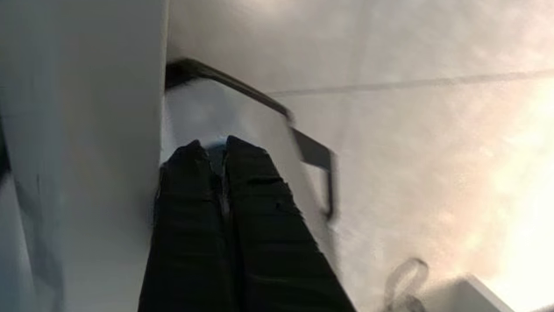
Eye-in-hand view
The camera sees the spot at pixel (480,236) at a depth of 5 ft.
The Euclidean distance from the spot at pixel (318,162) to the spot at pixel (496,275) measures 3 ft.
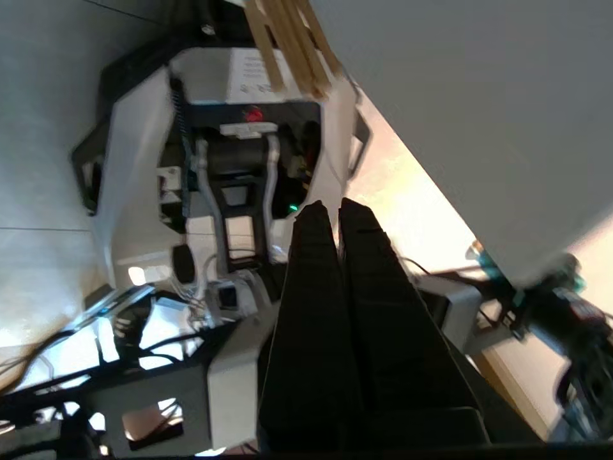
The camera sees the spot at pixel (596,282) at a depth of 6 ft.
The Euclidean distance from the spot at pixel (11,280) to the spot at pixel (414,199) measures 4 ft.
